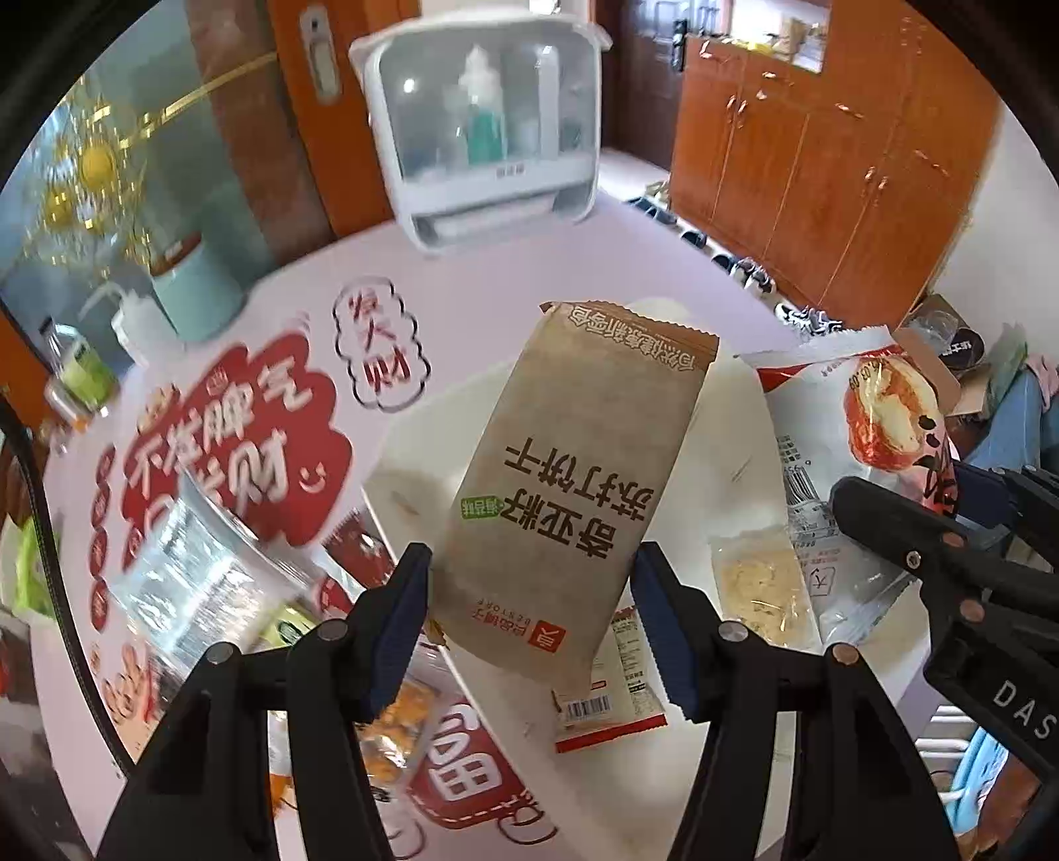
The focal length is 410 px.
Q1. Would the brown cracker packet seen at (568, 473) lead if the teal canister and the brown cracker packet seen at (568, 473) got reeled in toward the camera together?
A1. Yes.

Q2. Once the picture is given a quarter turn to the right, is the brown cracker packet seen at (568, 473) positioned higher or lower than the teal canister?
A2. Lower.

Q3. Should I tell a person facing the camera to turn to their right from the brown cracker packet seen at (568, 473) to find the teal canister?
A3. Yes.

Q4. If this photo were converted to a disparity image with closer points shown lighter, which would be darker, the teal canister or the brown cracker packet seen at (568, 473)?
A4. The teal canister.

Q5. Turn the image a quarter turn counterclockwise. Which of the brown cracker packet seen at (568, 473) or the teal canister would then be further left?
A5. The teal canister.

